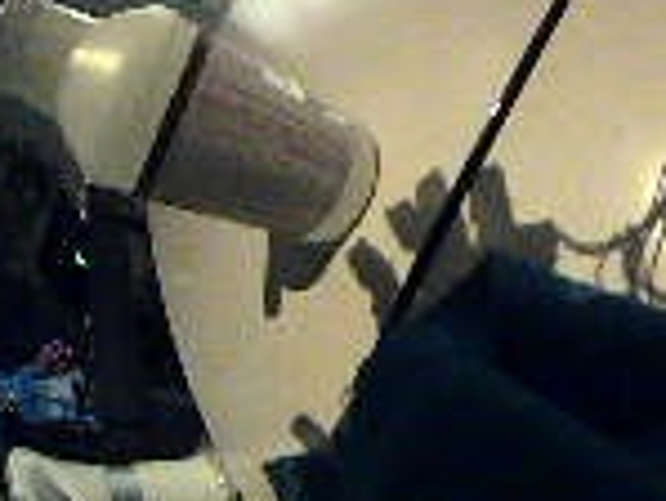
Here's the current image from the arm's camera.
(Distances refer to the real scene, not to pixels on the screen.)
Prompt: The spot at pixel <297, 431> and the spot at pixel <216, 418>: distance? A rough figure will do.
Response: Around 15 centimetres, point to point.

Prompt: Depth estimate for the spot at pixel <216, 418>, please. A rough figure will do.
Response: Its depth is about 34 centimetres.

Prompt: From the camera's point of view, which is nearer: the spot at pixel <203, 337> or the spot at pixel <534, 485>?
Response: The spot at pixel <534, 485> is nearer.

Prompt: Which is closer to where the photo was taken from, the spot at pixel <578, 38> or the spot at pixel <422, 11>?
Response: The spot at pixel <578, 38> is nearer.

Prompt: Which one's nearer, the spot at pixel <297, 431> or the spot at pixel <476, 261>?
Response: Looks like the spot at pixel <476, 261>.

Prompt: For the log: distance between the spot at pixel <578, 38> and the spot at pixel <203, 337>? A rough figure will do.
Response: Around 42 centimetres, point to point.

